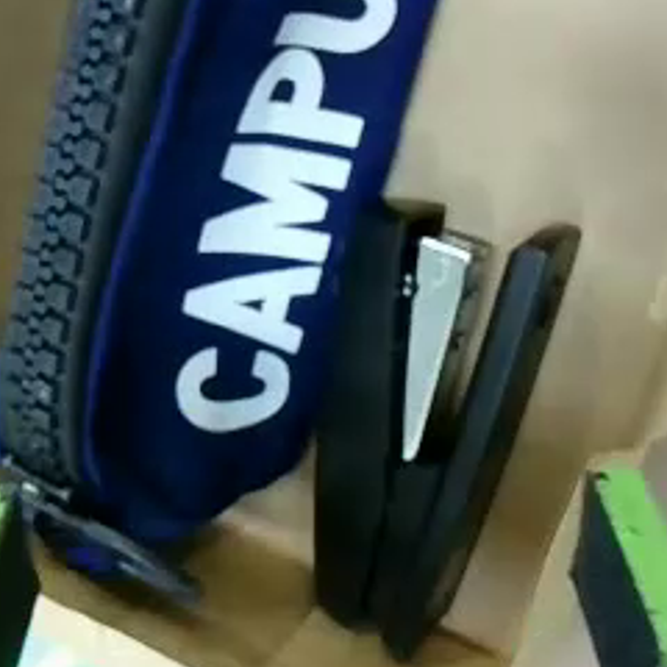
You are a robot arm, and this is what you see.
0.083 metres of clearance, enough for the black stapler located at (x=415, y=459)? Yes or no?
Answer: Yes
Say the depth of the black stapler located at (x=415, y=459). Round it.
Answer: Approx. 25 centimetres
